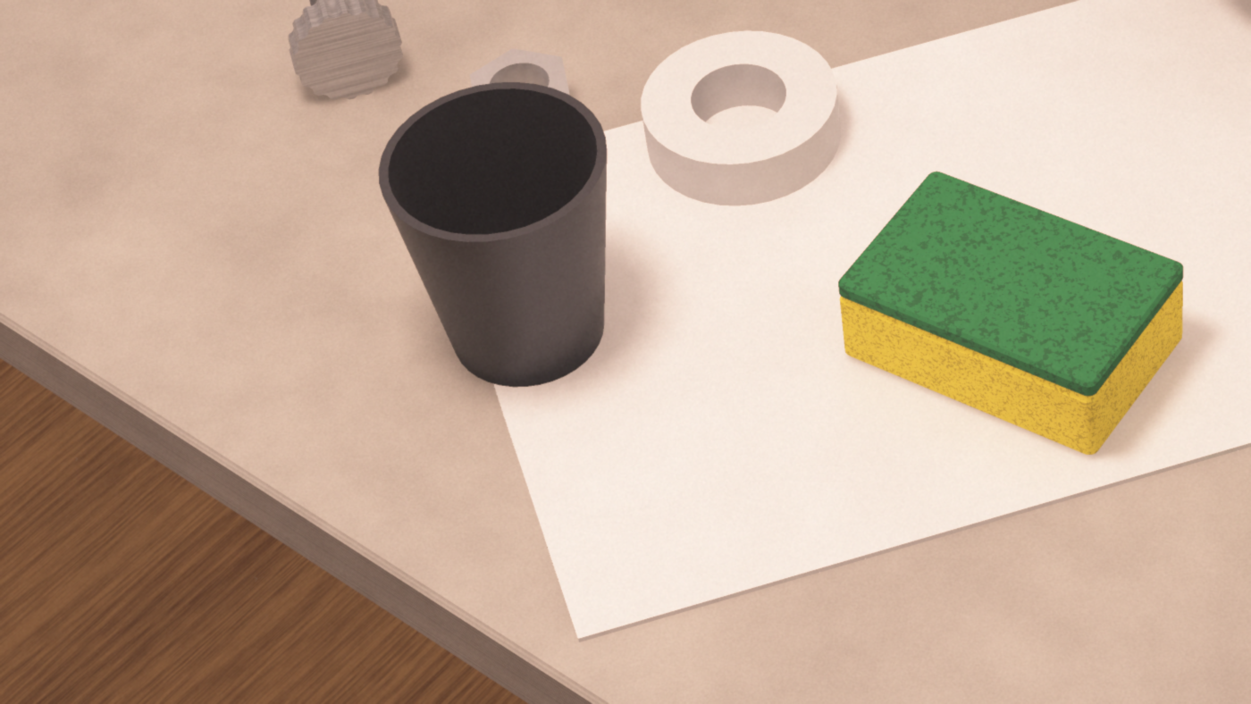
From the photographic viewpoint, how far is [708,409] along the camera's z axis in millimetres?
939

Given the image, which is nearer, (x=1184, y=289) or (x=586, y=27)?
(x=1184, y=289)

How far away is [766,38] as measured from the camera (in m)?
1.025

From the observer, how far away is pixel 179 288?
3.304 ft

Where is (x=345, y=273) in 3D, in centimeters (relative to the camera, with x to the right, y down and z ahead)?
(-9.3, -2.6, 100.2)

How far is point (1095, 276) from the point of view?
2.990ft

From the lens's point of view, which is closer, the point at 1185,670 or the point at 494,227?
the point at 1185,670

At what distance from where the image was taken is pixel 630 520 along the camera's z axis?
912mm

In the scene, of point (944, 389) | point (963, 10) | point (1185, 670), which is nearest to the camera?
point (1185, 670)

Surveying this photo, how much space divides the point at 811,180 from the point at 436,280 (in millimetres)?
148

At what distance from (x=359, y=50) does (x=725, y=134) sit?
139 millimetres

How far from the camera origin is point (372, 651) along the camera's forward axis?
5.628ft

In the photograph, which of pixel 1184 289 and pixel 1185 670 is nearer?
pixel 1185 670

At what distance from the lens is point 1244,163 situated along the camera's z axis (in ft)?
3.226

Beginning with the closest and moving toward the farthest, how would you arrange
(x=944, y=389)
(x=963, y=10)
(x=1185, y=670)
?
1. (x=1185, y=670)
2. (x=944, y=389)
3. (x=963, y=10)

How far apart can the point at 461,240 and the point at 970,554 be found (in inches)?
6.93

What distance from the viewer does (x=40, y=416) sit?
6.147 ft

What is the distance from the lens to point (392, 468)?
3.086ft

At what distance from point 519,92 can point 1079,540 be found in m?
0.220

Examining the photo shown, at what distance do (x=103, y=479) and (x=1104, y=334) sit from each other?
3.430 ft

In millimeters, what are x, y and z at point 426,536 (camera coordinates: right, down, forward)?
(-60, 56, 920)

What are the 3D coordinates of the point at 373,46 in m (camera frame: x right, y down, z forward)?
(-0.087, -0.106, 1.047)

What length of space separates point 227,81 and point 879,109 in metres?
0.234
